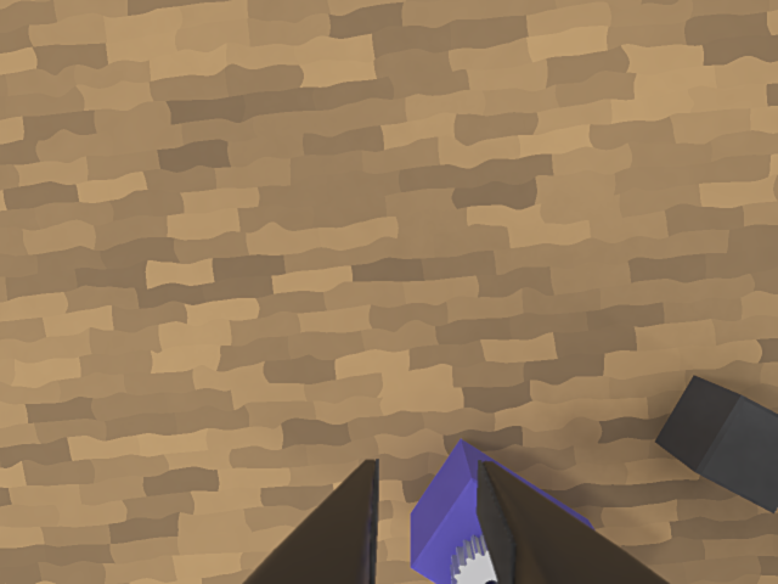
[request] how much to move the arm left or right and up or down so it lines up with the gear
(Unit: inches)
[reply] right by 0.7, down by 1.7
[request] Estimate how much forward motion is left before the fingertips come level with the block at (726, 441). (Unit: inches) Number only.
[reply] 1.9
[request] How far in front of the tool tip does the gear sit along the gripper's axis, ignoring sideways offset in inches? Number only.
[reply] 1.3
[request] how much distance between gripper fingers and the spot at (710, 187)
(Unit: inches) Number only.
[reply] 6.5
[request] Is the closest approach of the TCP's axis to the spot at (548, 473) within 1 inch?
[reply] no
[request] What is the projected distance from the fingertips to the spot at (575, 388) along the approach direction in inches? Number only.
[reply] 3.2
